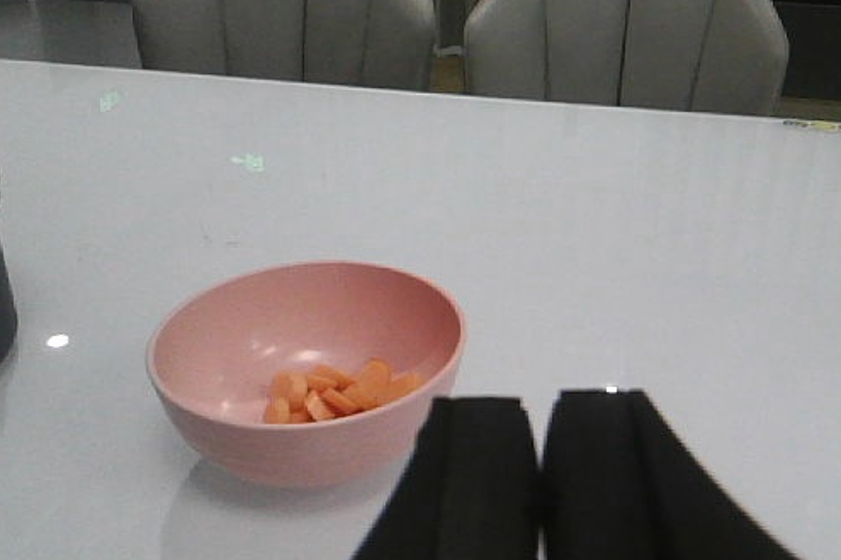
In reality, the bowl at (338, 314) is 12.3cm wide.
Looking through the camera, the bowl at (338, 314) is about 42.5cm away.
